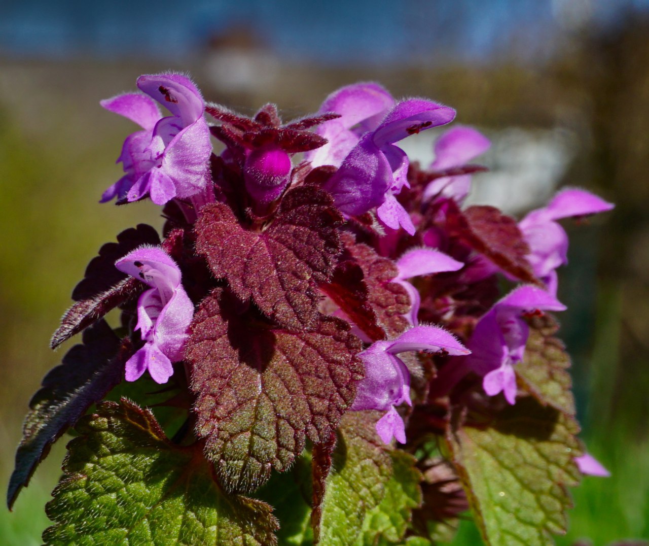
From the image, the width of the reddish leaf at column 265, row 387 is estimated at 13 mm.
The breadth of the pink flower at column 372, row 149 is about 8 mm.
